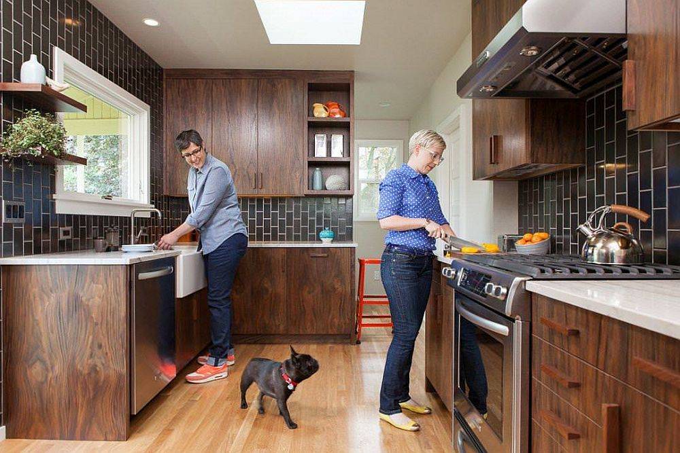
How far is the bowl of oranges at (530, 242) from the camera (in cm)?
237.5
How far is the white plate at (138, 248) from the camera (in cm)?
267.0
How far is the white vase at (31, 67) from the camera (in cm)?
229.3
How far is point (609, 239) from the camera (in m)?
1.68
